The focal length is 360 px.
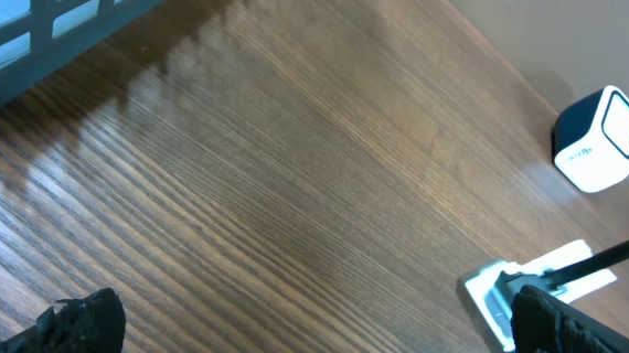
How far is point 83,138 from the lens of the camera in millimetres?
189

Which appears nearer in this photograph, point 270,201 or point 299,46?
point 270,201

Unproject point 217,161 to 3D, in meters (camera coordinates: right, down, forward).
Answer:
(-0.059, -0.009, 0.223)

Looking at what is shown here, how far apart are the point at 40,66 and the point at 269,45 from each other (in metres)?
0.159

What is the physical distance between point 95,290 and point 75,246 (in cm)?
2.3

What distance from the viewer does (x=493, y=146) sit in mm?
417

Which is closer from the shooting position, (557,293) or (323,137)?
(557,293)

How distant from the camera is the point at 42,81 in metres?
0.190

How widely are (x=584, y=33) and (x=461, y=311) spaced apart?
0.475 metres

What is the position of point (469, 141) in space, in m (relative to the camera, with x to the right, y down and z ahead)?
(0.172, -0.039, 0.392)

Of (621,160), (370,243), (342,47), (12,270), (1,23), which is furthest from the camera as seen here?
(621,160)

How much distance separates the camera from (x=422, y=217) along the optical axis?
29.7 cm

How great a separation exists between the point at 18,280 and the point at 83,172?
5.5 centimetres

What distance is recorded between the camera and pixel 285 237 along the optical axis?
0.224m

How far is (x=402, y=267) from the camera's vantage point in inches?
10.37

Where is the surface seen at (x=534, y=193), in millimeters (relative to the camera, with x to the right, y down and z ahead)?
(265, 21, 419)

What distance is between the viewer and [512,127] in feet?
1.526

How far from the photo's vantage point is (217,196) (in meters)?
0.214

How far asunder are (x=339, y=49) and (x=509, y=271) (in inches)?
10.01

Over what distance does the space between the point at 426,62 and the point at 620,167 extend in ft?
0.976

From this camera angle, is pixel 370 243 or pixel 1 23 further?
pixel 370 243

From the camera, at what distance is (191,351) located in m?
0.173

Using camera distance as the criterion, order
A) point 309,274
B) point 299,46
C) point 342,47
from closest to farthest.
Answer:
point 309,274 < point 299,46 < point 342,47
